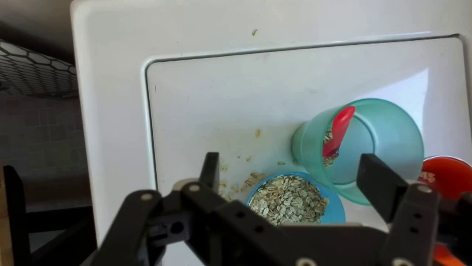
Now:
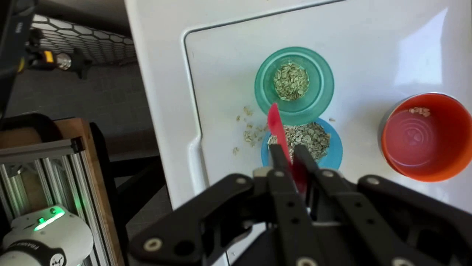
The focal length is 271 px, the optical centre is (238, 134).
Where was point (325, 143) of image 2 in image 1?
[320, 210]
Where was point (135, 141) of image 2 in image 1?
[71, 186]
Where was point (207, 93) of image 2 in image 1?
[170, 139]
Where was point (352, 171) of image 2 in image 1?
hidden
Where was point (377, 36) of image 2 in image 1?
[373, 87]
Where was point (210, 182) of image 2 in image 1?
[163, 260]
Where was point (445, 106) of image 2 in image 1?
[455, 172]
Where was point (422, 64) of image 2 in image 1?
[419, 123]
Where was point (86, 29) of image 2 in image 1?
[18, 49]
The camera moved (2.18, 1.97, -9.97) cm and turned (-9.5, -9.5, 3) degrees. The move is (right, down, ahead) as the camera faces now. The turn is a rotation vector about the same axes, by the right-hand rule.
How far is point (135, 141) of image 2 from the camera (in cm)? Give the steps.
In image 1: (71, 186)
Lens distortion: small
Corrected for the turn = (71, 186) rotated by (9.5, 9.5, -3) degrees = (132, 145)
Shift in y = 145 − 141 = 4 px, too small to triangulate
Estimated depth ≈ 146.5 cm
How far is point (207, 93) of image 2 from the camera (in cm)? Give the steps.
In image 1: (170, 139)
Lens distortion: small
Corrected for the turn = (170, 139) rotated by (9.5, 9.5, -3) degrees = (215, 97)
Shift in x = 215 − 207 = 8 px, too small to triangulate
Estimated depth ≈ 45.8 cm
